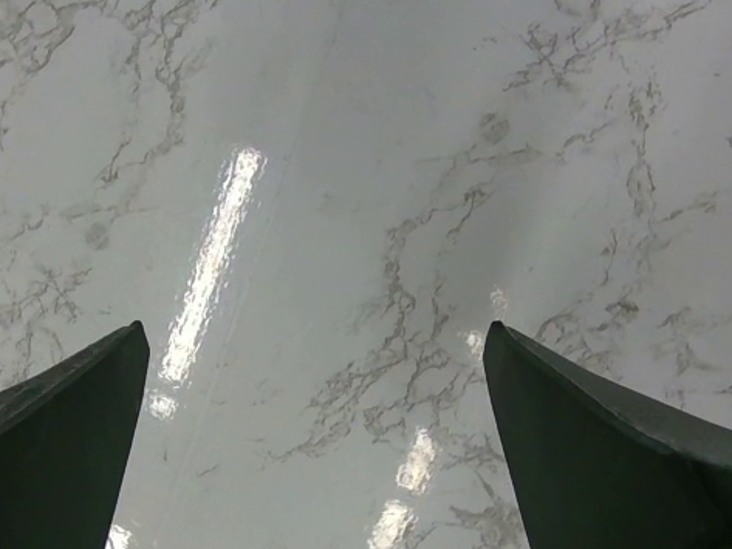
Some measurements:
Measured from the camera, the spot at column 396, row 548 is twenty-nine centimetres away.
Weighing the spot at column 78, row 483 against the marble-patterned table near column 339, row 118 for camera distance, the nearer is the spot at column 78, row 483.
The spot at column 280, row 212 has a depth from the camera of twenty-eight centimetres.
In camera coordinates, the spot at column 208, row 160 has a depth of twenty-eight centimetres.
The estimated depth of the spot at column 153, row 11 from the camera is twenty-seven centimetres.
